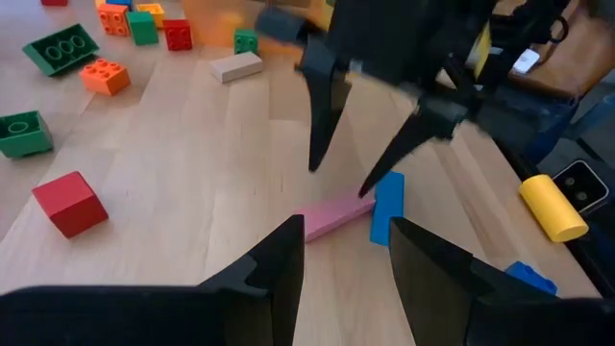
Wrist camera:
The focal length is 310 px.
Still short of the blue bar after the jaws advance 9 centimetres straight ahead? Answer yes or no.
yes
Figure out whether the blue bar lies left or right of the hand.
I'd say right.
